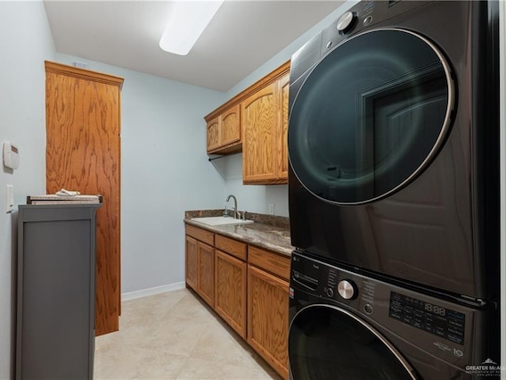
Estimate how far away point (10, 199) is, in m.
1.085
